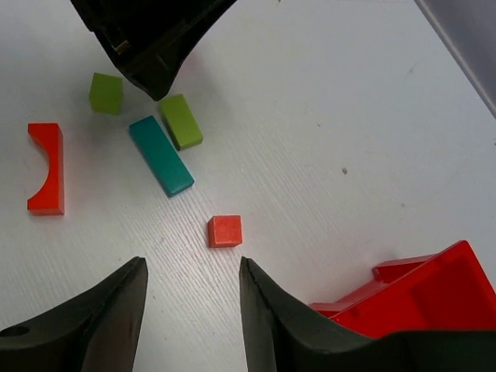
**Question:** Is 30 centimetres more than the distance from the fingertips to the small red cube at (x=223, y=226)? Answer yes or no.
**Answer:** yes

**Question:** Is the red plastic bin at (x=443, y=291) beyond where the jaws end up after a 5 centimetres advance along their pointing direction? Answer yes or no.
**Answer:** yes

**Question:** I need to center on the red plastic bin at (x=443, y=291). Shift left or right?
**Answer:** Right, judging by the image.

